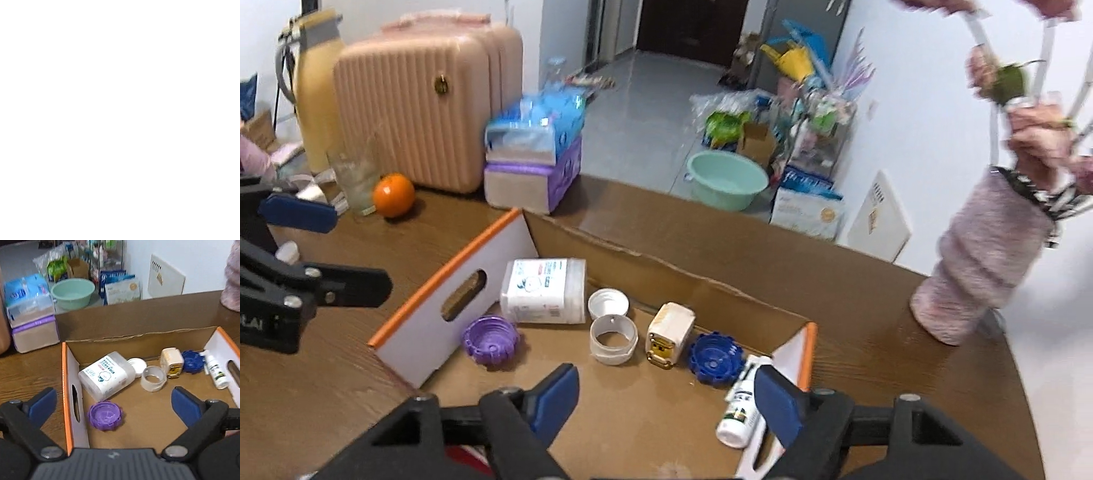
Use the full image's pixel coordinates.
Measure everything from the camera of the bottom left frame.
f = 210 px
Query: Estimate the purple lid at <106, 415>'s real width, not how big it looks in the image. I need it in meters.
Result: 0.056 m
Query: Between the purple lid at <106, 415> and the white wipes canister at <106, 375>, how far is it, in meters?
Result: 0.067 m
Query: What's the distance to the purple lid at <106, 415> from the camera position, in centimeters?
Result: 32.2 cm
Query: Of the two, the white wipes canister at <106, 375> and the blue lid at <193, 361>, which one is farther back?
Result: The blue lid
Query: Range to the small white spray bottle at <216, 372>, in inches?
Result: 15.1 in
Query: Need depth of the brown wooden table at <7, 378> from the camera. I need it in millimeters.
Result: 389 mm
